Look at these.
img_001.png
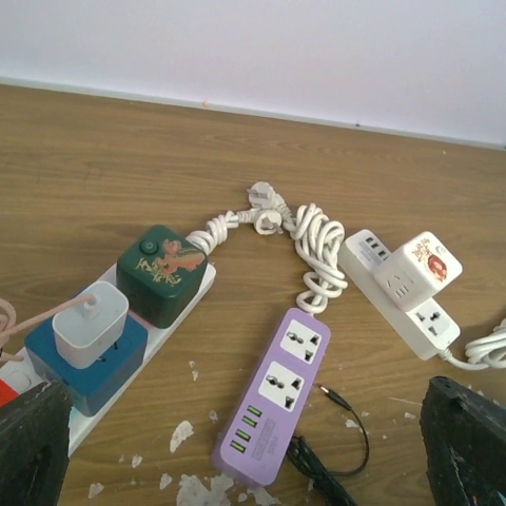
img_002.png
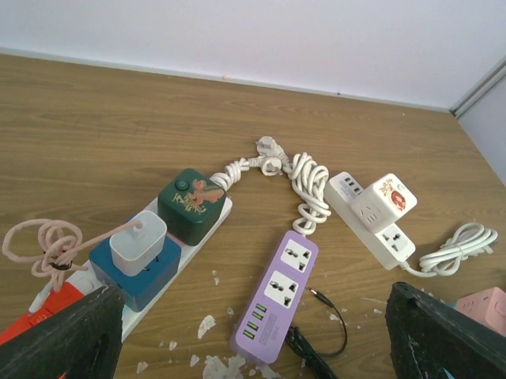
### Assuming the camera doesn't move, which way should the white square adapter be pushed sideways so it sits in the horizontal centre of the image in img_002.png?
left

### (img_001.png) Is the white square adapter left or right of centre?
right

